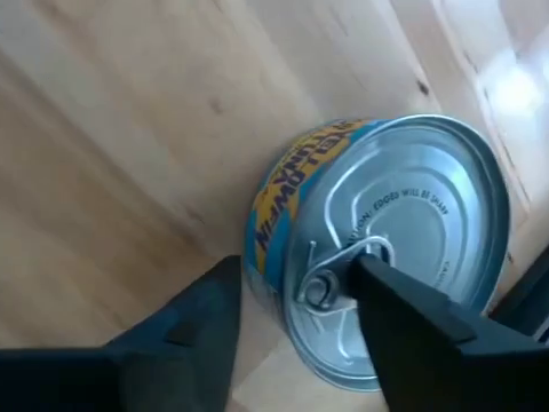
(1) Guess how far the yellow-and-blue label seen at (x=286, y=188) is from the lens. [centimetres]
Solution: 9.8 cm.
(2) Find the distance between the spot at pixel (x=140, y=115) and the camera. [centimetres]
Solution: 10.3 cm.
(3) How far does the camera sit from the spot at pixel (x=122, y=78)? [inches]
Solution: 3.9 in.
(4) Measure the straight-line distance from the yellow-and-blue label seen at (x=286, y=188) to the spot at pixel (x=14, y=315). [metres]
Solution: 0.084 m.
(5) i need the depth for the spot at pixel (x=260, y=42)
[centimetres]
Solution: 11.2 cm.
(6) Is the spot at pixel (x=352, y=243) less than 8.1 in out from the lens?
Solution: Yes.
